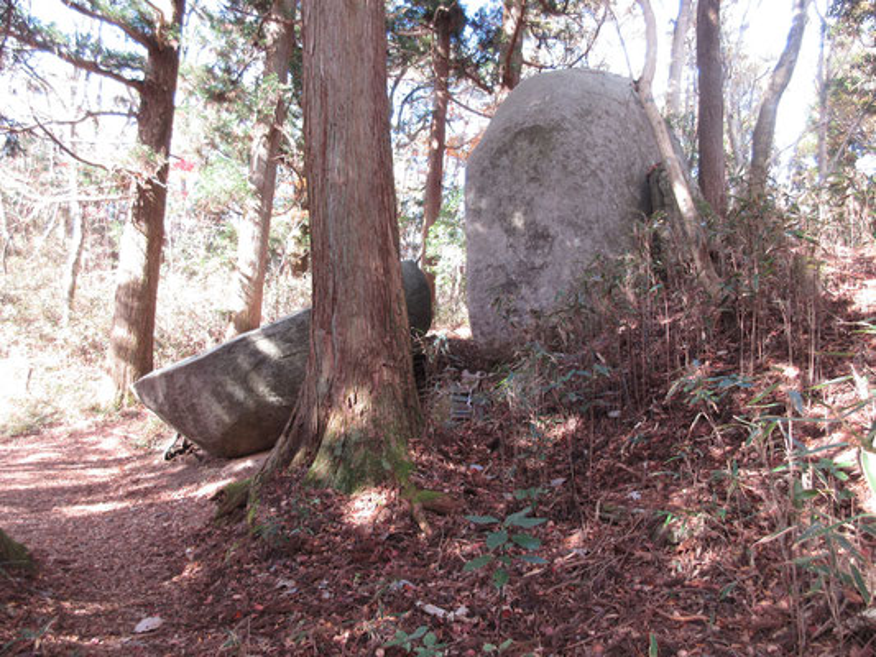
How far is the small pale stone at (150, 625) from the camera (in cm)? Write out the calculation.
Opposite edges: (134, 627), (163, 622)
Physical span ≈ 12.6 cm
Apparent span = √((163 − 134)² + (627 − 622)²) = 29 px
Focal length ≈ 600 px
Distance from the camera = focal length × physical span / apparent span = 600 × 12.6 / 29 = 260.7 cm
